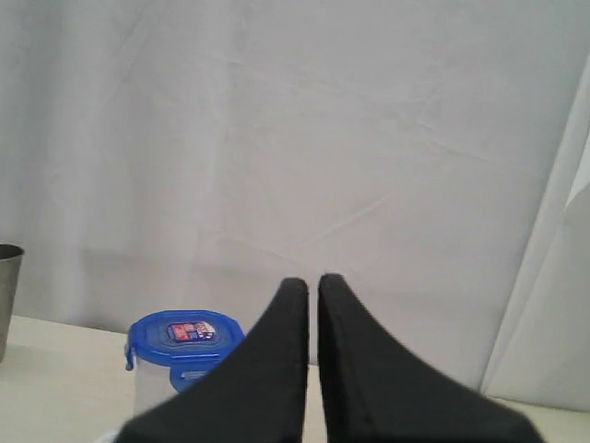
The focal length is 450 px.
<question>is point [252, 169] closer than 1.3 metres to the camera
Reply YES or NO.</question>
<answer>YES</answer>
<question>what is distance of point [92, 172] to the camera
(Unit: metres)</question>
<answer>Maybe 0.713 metres.</answer>
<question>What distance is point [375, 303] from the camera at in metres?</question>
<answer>Point [375, 303] sits about 0.720 metres away.</answer>
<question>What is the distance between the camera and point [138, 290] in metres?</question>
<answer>It's 0.741 metres away.</answer>
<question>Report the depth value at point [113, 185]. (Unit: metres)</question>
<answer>Around 0.715 metres.</answer>
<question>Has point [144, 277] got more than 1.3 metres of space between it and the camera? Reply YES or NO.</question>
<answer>NO</answer>
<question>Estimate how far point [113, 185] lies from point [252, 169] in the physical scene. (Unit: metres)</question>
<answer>0.219 metres</answer>
